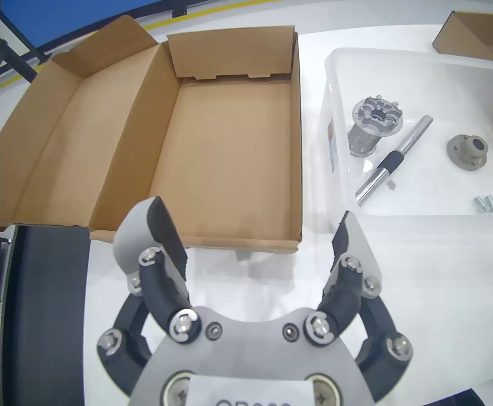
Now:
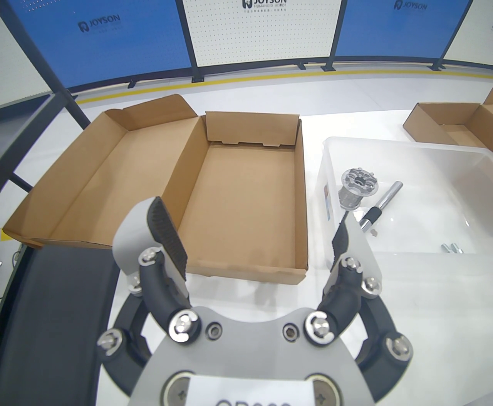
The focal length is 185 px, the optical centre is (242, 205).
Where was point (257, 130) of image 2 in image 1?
[239, 55]
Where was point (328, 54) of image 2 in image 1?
out of view
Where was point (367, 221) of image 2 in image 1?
[384, 171]
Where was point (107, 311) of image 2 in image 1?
[84, 291]
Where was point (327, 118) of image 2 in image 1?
[335, 35]
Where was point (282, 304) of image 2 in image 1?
[276, 276]
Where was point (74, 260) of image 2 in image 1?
[44, 237]
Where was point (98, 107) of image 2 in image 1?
hidden
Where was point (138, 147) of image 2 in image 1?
[93, 97]
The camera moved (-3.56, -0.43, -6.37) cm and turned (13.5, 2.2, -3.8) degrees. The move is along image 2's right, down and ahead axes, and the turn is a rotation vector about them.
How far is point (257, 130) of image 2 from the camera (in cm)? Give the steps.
Match in image 1: (239, 55)
Lens distortion: too large to triangulate
Estimated depth ~ 39.0 cm
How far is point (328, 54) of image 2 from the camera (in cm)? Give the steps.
Match in image 1: out of view, so can't triangulate
Estimated depth ~ 162.8 cm
